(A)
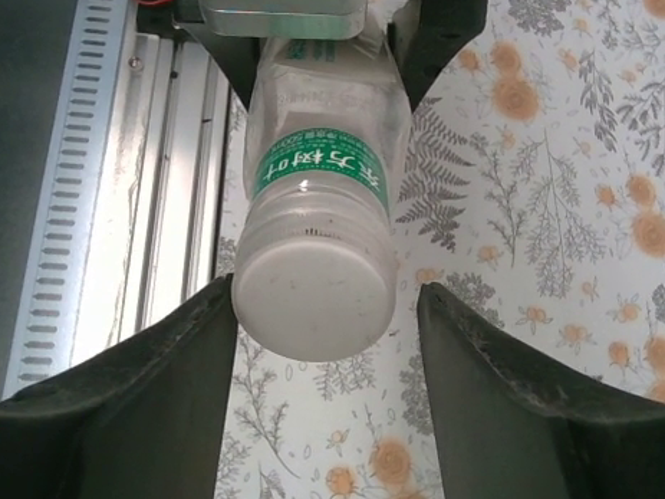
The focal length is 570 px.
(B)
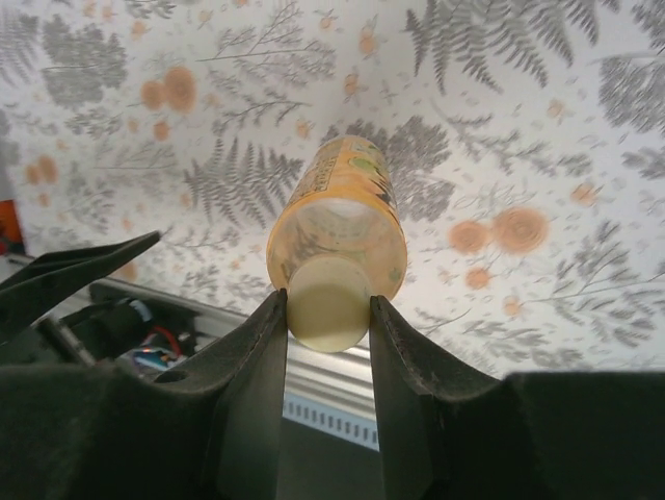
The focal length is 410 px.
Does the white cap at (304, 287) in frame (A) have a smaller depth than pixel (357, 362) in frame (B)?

Yes

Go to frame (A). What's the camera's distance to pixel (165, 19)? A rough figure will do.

46 centimeters

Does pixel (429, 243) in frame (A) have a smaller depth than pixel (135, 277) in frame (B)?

Yes

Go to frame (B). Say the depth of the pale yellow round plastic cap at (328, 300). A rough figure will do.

14 centimeters

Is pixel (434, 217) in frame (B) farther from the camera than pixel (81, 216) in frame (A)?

No

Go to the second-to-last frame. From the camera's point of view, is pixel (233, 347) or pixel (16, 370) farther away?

Pixel (16, 370)

